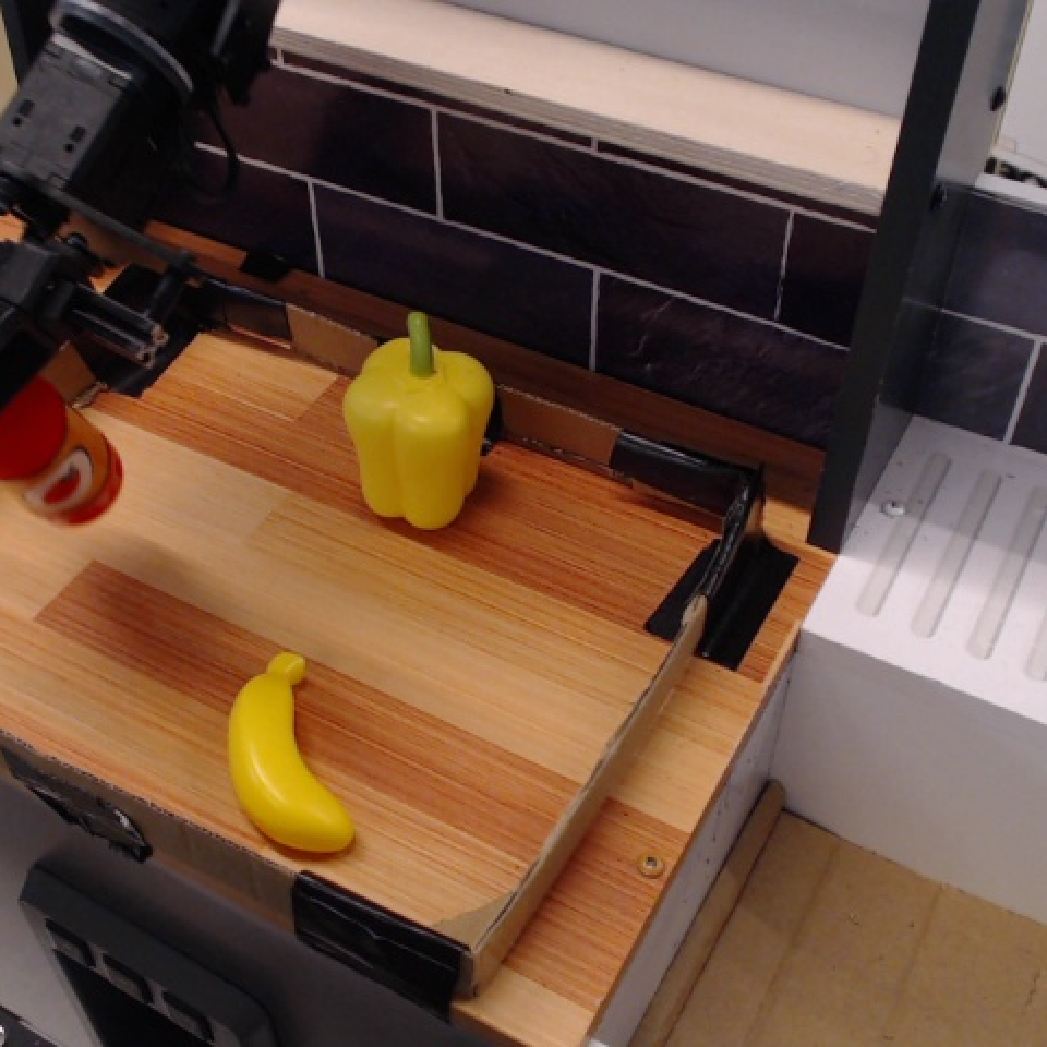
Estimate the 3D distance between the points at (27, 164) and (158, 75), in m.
0.041
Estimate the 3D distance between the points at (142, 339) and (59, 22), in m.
0.090
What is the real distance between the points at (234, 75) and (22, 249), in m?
0.083
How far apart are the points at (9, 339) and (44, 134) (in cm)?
5.5
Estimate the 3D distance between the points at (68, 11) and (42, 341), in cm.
8.3
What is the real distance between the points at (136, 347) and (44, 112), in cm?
6.7
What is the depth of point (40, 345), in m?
0.346
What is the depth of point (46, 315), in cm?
33.4
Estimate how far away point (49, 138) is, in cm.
33.7
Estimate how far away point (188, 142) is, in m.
0.376
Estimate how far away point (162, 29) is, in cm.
34.2
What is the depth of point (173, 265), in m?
0.334
